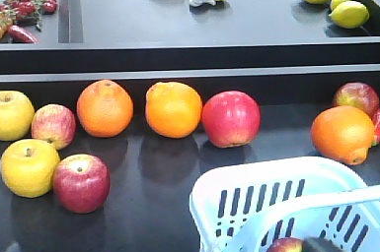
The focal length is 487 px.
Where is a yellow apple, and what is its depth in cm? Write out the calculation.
Position in the image: (29, 166)
Endpoints: (30, 139), (30, 197)
Apparent size = 197 - 139 = 58 px
Real size ≈ 8.1 cm
Depth = focal length * real size / apparent size = 487 * 8.1 / 58 = 68.0 cm
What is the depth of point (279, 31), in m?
1.143
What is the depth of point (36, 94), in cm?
82.1
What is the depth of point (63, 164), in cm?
65.9
